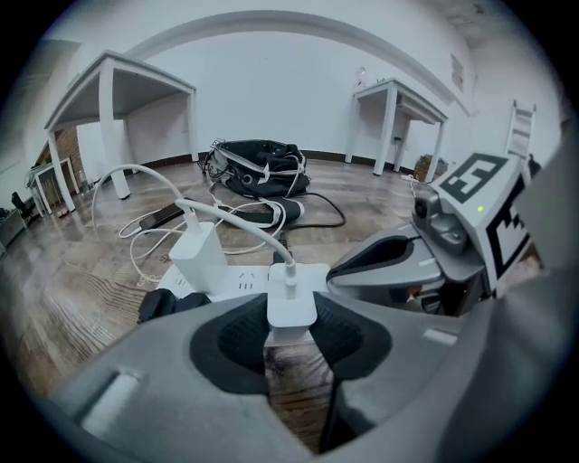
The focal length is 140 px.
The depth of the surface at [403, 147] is 124.7 centimeters.
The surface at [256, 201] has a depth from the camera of 39.4 centimeters.
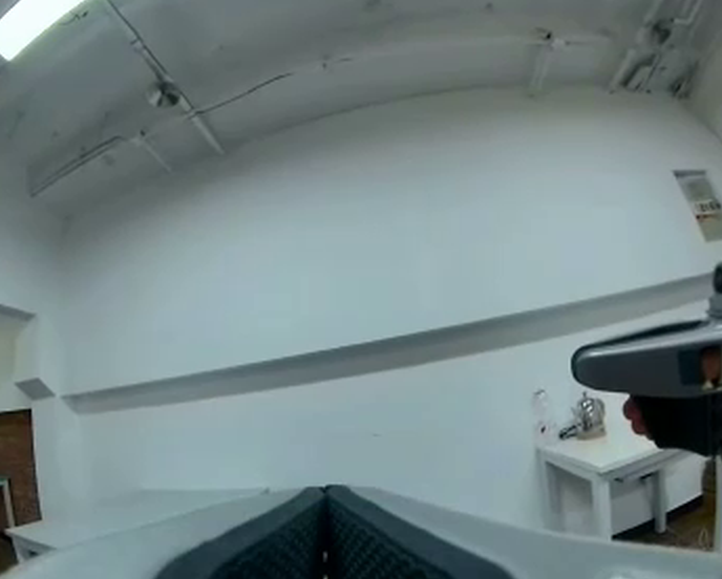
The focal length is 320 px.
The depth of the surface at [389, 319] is 164.8 centimeters.
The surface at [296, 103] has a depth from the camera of 198.7 centimeters.
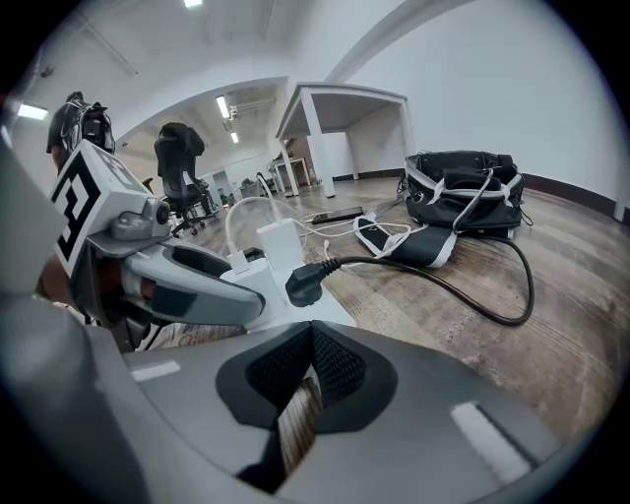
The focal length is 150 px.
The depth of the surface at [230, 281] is 10.9 centimeters.
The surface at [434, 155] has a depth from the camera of 40.6 centimeters.
